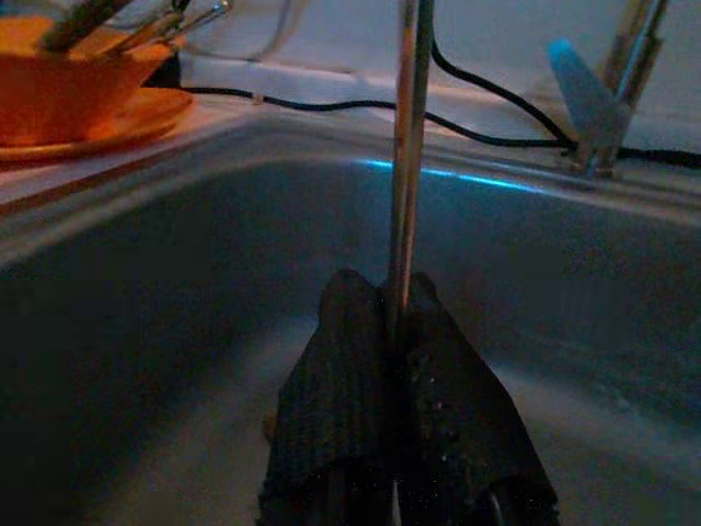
[request] Find which of the point at 254,156 and the point at 11,238 lies farther from the camera.
[reply] The point at 254,156.
[request] Less than 4.5 inches from the camera: is that where the point at 183,210 is?
[reply] No.
[request] So how far is the point at 183,210 from the point at 638,126?
[reply] ~13.4 inches.
